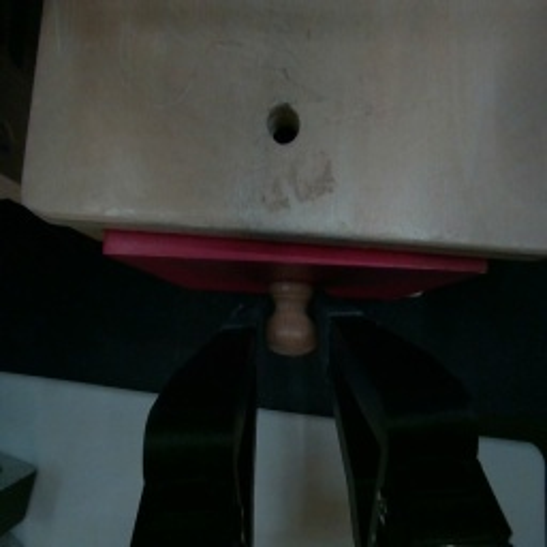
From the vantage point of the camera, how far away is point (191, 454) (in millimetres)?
71

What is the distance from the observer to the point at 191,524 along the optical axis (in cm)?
6.6

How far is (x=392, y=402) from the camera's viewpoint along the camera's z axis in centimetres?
7.4

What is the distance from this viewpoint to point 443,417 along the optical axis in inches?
2.82

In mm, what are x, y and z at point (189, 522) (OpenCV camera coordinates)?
(-17, 37, 66)

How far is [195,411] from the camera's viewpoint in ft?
0.244

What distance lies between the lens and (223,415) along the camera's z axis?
7.4 cm

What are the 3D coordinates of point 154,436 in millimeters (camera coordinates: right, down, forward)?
(-25, 26, 72)

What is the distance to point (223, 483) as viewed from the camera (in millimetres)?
71

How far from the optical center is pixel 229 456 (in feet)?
0.235
